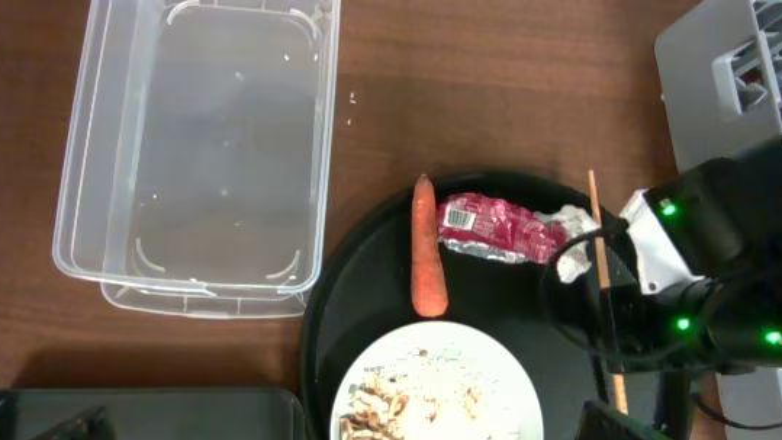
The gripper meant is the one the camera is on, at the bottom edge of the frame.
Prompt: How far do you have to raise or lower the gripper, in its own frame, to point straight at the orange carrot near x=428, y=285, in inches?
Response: 5.1 down

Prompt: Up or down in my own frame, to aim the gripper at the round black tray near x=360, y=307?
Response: down

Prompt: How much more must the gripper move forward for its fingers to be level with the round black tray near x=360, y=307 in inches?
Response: 12.0

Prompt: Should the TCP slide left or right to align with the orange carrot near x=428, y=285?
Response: right

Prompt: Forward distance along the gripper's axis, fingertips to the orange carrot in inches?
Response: 11.7

